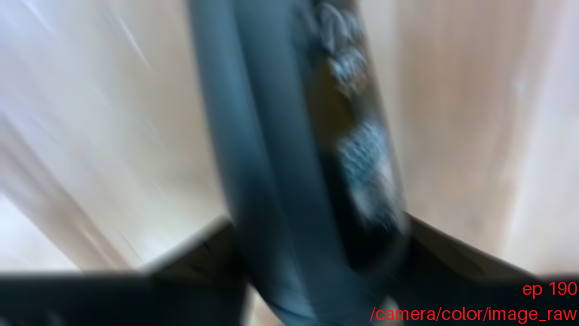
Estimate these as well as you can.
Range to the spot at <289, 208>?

approximately 6.1 cm

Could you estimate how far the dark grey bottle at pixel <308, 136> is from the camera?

approximately 5.7 cm

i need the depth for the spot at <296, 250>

approximately 6.3 cm

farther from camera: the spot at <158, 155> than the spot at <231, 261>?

yes

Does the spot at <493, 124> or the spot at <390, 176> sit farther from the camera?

the spot at <493, 124>

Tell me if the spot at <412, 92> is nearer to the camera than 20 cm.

yes

